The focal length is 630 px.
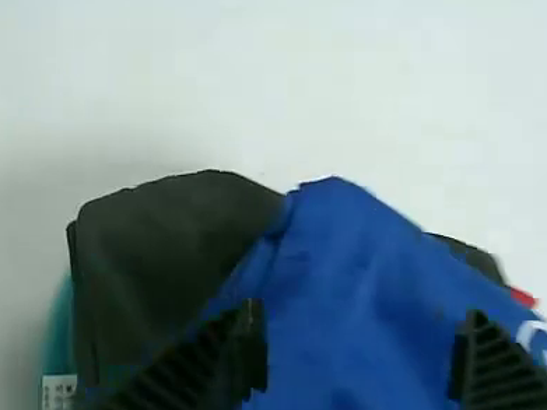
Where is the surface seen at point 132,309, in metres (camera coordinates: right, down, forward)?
(-0.037, 0.028, 0.168)

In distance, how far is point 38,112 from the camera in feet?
0.837

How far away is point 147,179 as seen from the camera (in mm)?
257

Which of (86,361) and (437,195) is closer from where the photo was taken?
(86,361)

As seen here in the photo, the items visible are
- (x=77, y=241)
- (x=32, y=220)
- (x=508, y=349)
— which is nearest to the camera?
(x=508, y=349)

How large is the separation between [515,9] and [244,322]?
25.0cm

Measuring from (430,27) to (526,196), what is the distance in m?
0.090

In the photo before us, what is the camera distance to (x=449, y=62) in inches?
11.50

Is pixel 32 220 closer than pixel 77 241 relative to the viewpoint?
No

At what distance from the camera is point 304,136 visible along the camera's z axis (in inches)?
10.72

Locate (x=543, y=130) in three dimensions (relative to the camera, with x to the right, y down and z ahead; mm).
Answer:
(127, -35, 294)

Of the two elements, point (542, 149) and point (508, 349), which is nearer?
point (508, 349)

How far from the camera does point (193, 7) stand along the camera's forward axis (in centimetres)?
27.5

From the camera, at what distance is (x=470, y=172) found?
0.928 ft

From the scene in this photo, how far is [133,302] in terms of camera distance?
169 mm

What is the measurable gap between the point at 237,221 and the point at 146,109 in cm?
10.5

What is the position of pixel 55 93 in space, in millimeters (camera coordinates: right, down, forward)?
(-87, -44, 258)

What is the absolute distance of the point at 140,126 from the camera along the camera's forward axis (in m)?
0.261

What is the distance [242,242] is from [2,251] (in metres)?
0.115

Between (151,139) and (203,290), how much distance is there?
106 mm

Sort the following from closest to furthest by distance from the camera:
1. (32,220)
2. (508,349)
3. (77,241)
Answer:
(508,349)
(77,241)
(32,220)

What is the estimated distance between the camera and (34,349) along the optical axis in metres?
0.237

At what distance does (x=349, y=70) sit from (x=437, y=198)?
0.226 ft
